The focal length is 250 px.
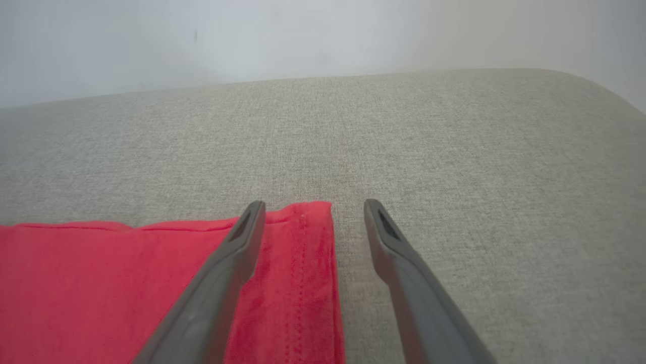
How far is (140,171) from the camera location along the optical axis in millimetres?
158

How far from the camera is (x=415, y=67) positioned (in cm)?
38.7

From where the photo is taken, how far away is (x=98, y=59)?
0.357 meters

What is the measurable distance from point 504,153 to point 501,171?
19 mm

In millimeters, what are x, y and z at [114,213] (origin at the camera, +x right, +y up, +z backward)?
(-122, -7, -137)

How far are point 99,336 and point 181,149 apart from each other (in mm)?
119

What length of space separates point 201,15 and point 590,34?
1.893 feet

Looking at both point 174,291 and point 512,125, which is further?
point 512,125

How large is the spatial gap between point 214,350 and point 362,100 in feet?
0.652

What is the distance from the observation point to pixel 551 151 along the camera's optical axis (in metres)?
0.162

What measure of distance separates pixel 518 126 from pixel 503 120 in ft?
0.036

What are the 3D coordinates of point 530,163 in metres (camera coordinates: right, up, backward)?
(0.131, 0.025, -0.154)

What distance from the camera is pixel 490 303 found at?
10.4cm

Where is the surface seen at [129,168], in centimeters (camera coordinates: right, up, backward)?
(-13.1, 2.2, -16.1)

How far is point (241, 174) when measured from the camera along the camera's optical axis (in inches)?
5.96

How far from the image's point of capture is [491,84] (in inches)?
8.77

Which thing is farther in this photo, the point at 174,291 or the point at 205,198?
the point at 205,198

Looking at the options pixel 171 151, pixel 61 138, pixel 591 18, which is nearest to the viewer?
pixel 171 151

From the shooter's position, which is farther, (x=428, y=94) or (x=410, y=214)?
(x=428, y=94)

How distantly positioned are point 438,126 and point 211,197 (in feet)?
0.532

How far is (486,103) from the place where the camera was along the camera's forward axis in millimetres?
199

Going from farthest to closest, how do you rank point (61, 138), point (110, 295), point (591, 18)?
point (591, 18) → point (61, 138) → point (110, 295)

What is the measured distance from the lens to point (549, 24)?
34.0cm
